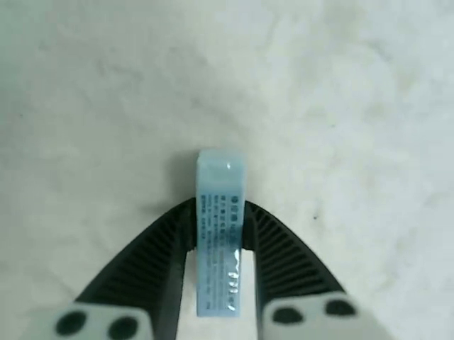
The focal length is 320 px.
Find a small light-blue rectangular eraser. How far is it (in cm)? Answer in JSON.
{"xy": [221, 168], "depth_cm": 11.3}
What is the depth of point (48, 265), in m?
0.129
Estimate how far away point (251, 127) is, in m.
0.118
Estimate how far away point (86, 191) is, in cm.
12.2
